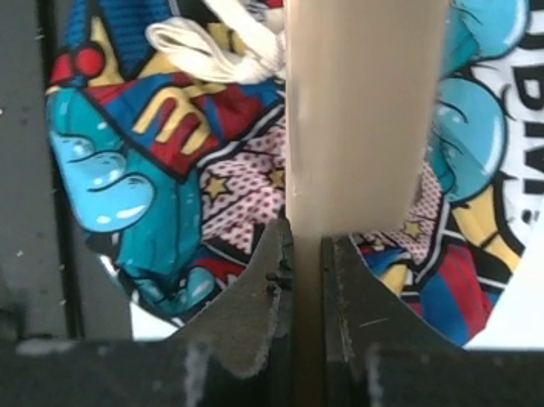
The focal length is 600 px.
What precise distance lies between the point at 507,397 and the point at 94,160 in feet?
0.928

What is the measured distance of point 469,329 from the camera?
30.4 cm

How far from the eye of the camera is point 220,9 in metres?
0.297

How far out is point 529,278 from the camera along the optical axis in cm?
46.5

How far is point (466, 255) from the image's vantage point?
31.7 centimetres

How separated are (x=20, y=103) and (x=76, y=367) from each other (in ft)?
1.322

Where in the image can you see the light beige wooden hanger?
[372, 20]

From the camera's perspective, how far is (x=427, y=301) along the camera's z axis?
30.3cm

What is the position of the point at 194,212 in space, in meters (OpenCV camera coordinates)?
(-0.040, 0.004, 0.316)

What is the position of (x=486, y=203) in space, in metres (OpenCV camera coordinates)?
(0.117, -0.001, 0.318)

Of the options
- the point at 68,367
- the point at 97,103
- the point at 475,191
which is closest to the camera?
the point at 68,367

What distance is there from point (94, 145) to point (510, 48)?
0.228 m

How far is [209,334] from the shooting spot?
0.081m

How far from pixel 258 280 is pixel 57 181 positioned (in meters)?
0.340

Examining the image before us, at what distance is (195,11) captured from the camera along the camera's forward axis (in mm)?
309

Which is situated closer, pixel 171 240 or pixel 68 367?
pixel 68 367

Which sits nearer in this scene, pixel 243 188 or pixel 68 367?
pixel 68 367

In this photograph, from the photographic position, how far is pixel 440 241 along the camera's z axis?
12.49 inches
